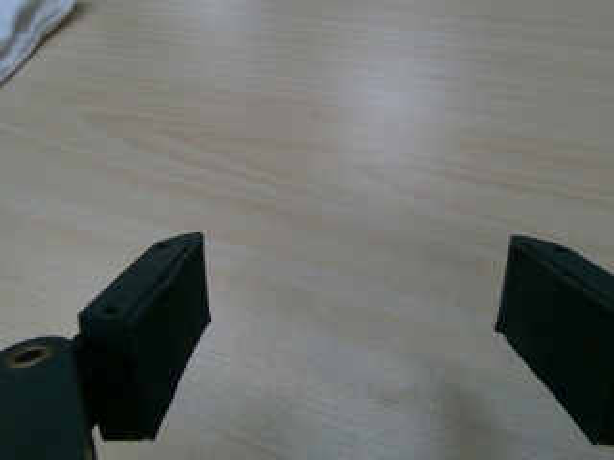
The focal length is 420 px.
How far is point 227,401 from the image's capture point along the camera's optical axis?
0.120 m

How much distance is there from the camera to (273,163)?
18.3cm

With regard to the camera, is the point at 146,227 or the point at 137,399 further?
the point at 146,227

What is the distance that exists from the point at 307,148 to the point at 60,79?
15.8 centimetres

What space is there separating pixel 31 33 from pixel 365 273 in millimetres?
264

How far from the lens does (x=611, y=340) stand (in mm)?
66

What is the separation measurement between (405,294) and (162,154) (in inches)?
4.94

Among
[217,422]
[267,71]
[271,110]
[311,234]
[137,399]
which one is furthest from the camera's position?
[267,71]

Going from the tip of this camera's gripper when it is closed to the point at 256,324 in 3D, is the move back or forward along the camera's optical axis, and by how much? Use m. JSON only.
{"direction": "forward", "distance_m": 0.023}

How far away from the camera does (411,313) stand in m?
0.134

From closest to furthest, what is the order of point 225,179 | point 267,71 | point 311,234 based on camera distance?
point 311,234 < point 225,179 < point 267,71

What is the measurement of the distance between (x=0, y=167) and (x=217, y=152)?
10.0 centimetres

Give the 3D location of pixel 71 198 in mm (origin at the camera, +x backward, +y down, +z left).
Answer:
(-176, -13, 99)

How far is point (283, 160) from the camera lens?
0.602 ft

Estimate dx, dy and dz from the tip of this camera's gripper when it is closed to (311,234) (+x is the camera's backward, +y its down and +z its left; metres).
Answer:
(-0.044, -0.005, 0.009)

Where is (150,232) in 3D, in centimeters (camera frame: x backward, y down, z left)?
(-16.2, 0.1, 6.0)

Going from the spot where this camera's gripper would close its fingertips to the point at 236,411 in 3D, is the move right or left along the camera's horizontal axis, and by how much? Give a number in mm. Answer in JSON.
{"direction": "left", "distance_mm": 31}

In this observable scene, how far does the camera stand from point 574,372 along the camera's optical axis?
0.074 meters

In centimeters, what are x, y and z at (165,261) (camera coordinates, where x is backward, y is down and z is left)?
(-8.2, 0.6, 2.8)

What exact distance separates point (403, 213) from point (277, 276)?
0.055 meters

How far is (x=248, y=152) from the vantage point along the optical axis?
0.618 ft

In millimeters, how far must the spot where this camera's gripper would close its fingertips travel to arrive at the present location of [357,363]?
36

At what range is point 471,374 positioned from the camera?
0.121 metres

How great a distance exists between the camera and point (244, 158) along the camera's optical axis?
0.610ft

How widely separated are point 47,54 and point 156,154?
0.135 m

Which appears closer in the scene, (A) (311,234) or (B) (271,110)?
(A) (311,234)

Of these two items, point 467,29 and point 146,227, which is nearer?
point 146,227
